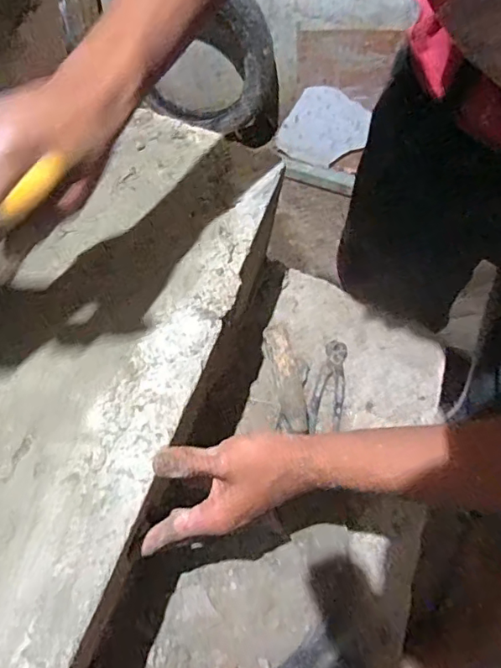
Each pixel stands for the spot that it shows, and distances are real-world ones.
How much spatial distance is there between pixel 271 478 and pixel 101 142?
288 millimetres

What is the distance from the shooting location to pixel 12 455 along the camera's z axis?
42.4 centimetres

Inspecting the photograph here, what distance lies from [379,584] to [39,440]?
16.75 inches

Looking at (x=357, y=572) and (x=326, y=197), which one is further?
(x=326, y=197)

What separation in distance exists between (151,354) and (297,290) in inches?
14.43

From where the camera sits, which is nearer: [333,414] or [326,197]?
[333,414]

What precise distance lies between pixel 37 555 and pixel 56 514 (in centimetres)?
3.0

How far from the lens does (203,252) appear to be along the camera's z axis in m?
0.534

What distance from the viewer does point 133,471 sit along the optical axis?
17.01 inches

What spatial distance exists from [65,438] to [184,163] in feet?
1.112

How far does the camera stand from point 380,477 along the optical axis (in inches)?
16.59

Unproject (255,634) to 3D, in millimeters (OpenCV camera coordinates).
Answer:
(3, 316, 593)

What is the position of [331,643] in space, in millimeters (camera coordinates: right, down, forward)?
(85, 328, 604)

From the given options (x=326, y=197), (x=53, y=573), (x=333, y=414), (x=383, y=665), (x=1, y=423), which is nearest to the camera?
(x=53, y=573)

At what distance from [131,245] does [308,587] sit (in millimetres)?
427

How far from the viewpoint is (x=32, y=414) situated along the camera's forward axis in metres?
0.439

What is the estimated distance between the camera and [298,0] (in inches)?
48.00

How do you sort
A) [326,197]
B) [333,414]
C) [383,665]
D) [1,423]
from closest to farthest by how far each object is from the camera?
[1,423]
[383,665]
[333,414]
[326,197]

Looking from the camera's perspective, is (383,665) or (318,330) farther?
(318,330)

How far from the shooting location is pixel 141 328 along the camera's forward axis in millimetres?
487

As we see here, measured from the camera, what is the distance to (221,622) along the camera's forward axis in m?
0.594

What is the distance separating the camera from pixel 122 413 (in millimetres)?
450

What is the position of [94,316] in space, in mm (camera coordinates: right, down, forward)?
(-149, -18, 485)
